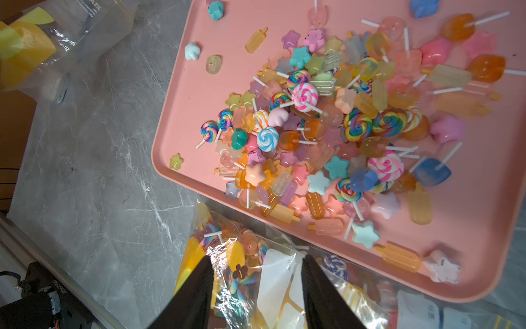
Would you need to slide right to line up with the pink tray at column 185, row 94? No
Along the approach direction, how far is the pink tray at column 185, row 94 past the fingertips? 8.8 in
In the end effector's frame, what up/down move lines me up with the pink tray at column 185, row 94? Up 1.9 in
